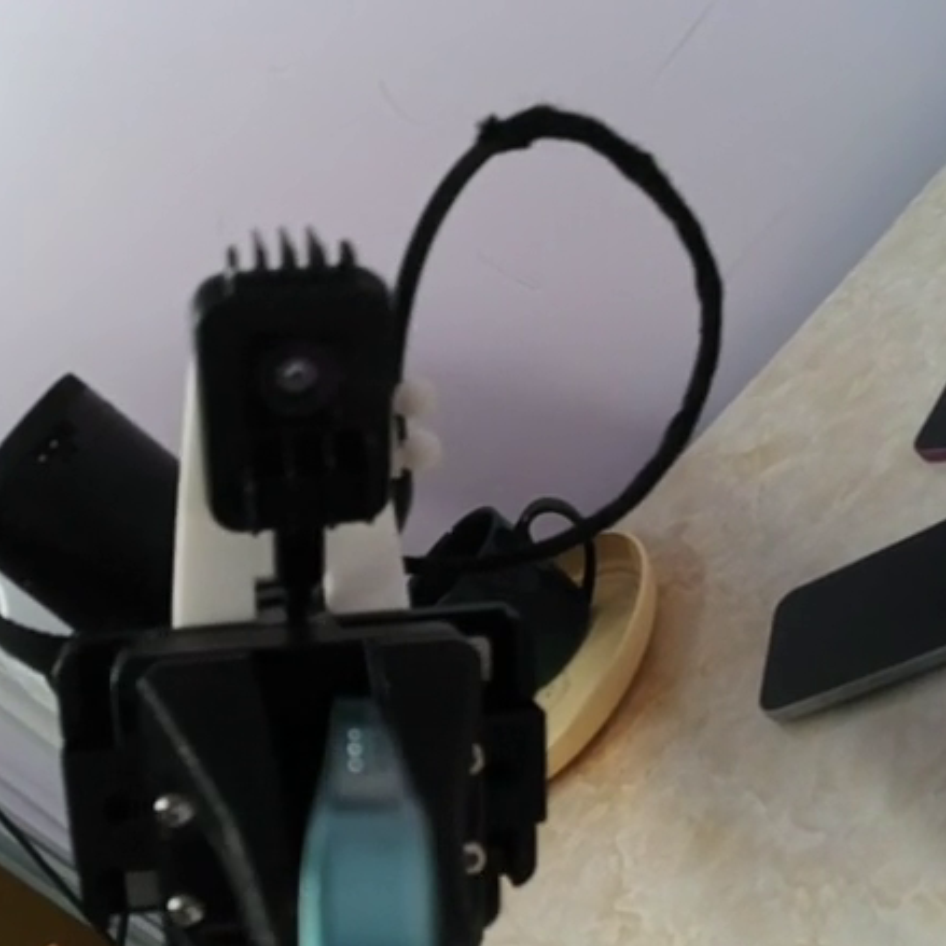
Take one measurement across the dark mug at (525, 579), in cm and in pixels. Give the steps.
Physical size ≈ 10.2 cm
Opposite edges: (451, 529), (589, 622)
Apparent size = √((589 - 451)² + (622 - 529)²) = 166 px
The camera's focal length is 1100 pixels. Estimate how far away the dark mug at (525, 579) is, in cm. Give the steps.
Distance from the camera = focal length × physical size / apparent size = 1100 × 10.2 / 166 = 67.6 cm
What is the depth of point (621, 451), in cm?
77.0
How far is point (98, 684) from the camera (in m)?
0.222
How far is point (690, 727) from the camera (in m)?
0.498
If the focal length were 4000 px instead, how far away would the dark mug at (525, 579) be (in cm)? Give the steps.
Distance from the camera = focal length × physical size / apparent size = 4000 × 10.2 / 166 = 245.8 cm
